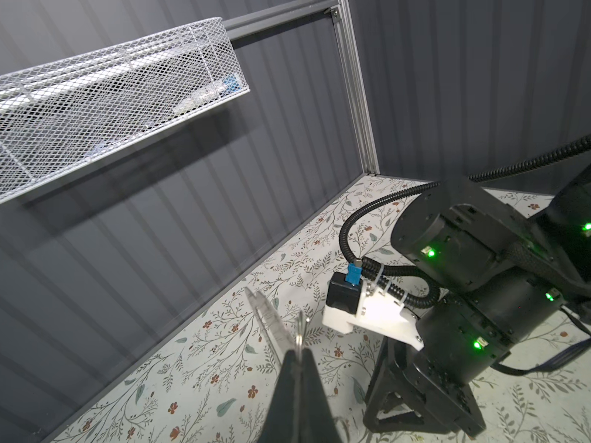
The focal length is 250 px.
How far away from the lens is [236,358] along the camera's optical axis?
0.440 meters

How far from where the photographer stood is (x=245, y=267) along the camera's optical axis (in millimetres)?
663

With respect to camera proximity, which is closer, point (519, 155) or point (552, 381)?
point (552, 381)

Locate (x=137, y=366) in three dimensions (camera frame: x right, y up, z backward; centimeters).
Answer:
(-32.5, -27.8, -51.4)

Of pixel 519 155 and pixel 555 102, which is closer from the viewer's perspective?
pixel 555 102

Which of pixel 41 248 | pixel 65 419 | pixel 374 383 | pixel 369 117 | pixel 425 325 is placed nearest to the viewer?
pixel 425 325

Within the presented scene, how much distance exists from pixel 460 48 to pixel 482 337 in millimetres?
569

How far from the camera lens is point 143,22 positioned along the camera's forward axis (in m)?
0.433

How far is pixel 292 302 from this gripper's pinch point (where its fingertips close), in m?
0.412

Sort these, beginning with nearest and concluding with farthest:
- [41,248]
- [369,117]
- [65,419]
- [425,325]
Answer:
[425,325] < [41,248] < [65,419] < [369,117]

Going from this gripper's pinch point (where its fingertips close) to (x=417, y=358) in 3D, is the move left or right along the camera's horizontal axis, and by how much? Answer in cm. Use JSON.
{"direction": "right", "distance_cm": 10.0}

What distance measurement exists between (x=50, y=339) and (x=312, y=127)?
706 mm

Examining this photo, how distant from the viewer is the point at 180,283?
57.0 cm

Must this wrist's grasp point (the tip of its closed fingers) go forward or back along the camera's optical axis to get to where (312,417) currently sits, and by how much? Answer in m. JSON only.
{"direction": "back", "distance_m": 0.031}

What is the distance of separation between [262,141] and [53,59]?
0.373 m

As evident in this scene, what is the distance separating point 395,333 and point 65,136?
1.467ft

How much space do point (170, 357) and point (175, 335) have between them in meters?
0.059

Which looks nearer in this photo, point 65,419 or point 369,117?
point 65,419

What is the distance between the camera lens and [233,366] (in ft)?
1.407

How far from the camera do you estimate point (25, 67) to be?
364mm

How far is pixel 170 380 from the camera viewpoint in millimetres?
453

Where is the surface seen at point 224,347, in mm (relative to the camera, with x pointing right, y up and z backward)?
(-133, -220, -466)

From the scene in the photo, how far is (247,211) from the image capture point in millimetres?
634

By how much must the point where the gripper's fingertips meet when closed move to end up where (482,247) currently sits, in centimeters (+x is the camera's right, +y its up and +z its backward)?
(13.5, 3.4, -8.4)

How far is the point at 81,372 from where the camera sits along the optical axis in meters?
0.490

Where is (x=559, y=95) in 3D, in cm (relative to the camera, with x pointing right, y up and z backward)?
(47.7, 21.3, -44.5)

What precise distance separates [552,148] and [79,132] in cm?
81.4
